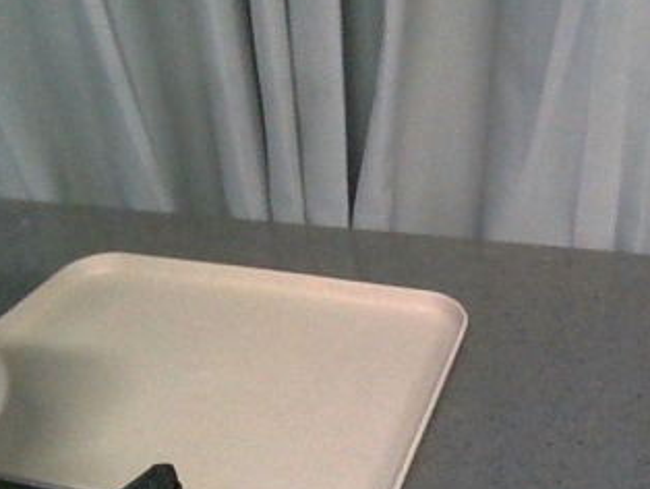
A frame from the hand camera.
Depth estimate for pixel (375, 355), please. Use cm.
That's 53.9 cm.

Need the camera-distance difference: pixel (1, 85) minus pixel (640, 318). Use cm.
It's 20.5 cm farther away.

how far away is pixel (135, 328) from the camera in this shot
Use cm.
59.6 cm, roughly.

